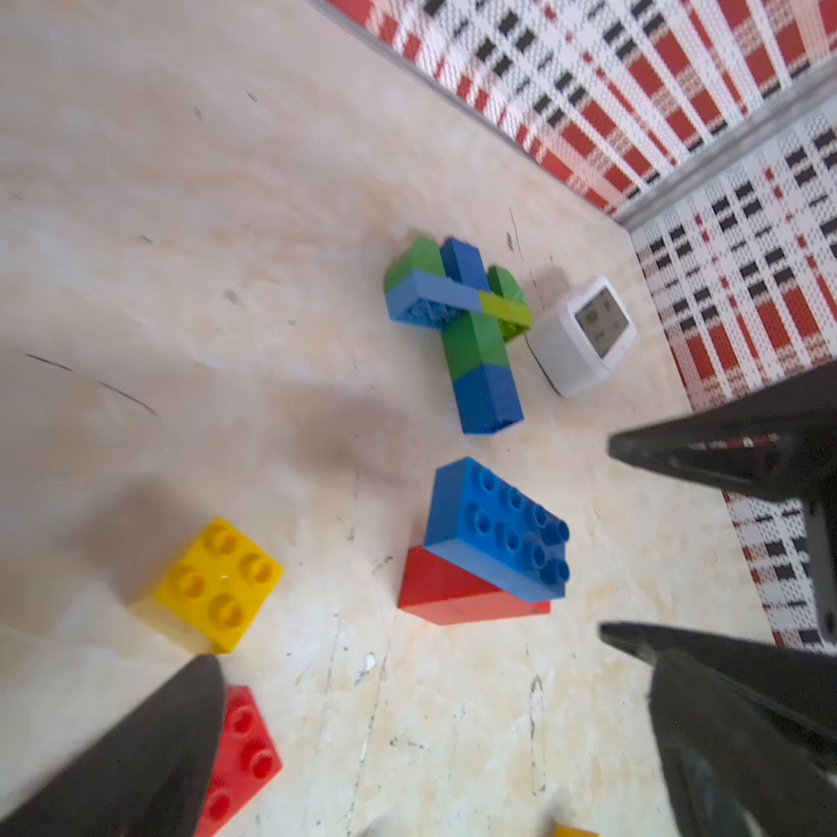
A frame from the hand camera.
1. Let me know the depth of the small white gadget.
40.9 cm.
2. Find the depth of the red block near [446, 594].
22.8 cm.
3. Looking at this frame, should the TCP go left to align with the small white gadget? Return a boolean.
False
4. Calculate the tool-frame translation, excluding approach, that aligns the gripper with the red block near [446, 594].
Right by 0.5 cm, down by 8.8 cm.
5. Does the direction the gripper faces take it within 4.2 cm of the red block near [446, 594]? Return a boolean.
False
